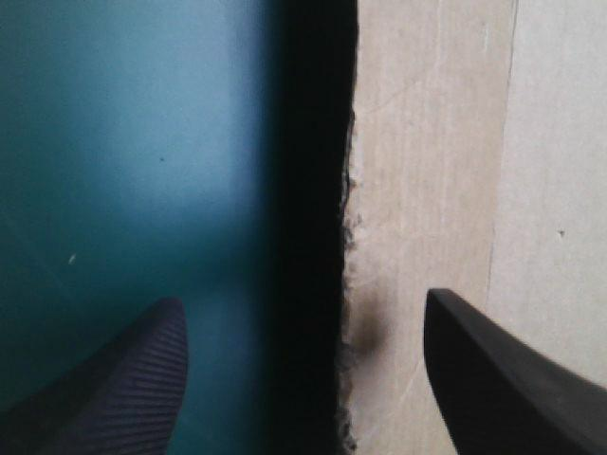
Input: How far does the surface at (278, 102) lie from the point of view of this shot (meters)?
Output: About 0.148 meters
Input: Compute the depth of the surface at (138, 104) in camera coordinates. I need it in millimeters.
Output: About 131 millimeters
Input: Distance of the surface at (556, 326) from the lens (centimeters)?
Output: About 22.6 centimeters
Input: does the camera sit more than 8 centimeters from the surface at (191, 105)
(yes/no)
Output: Yes
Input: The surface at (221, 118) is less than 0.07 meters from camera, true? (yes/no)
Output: No
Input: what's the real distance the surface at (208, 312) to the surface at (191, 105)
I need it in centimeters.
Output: About 6.4 centimeters
